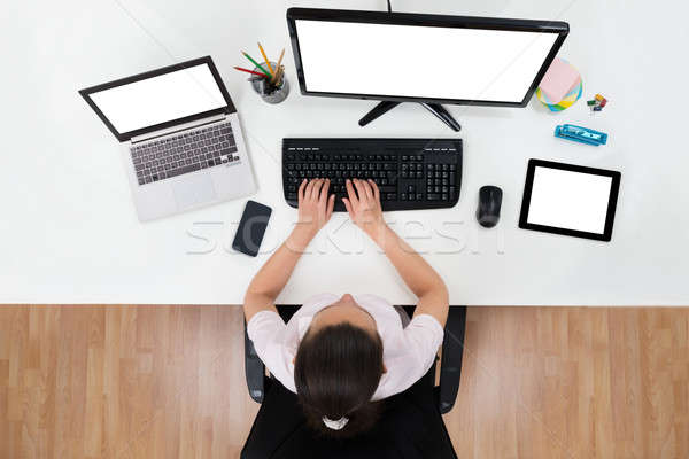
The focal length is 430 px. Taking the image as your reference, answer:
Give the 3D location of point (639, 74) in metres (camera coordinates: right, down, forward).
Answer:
(0.76, -0.40, 1.12)

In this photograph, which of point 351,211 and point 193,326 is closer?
point 351,211

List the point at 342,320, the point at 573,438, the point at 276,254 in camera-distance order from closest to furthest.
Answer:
the point at 342,320, the point at 276,254, the point at 573,438

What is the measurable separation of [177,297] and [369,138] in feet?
2.11

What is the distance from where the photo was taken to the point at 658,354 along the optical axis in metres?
1.68

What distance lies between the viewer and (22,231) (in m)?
1.12

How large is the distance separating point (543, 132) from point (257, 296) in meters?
0.84

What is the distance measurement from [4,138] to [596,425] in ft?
7.13

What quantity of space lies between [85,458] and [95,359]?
1.26 feet

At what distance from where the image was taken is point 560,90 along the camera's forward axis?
107cm

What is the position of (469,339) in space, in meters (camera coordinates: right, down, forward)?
(0.48, 0.42, 1.67)

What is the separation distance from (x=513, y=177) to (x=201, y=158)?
800 mm

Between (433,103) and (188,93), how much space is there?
1.91 ft

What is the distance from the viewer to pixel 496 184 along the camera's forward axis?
3.65ft

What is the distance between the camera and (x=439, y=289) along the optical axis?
106 cm

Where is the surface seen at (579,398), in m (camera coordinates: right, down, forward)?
(0.91, 0.65, 1.67)

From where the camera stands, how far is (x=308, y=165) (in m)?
1.10

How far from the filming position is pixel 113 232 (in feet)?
3.67

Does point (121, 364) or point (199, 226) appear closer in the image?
point (199, 226)

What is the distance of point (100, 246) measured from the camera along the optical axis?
44.1 inches

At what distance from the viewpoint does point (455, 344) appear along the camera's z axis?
3.62 ft

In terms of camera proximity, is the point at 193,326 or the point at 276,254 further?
the point at 193,326

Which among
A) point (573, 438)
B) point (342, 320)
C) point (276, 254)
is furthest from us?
point (573, 438)
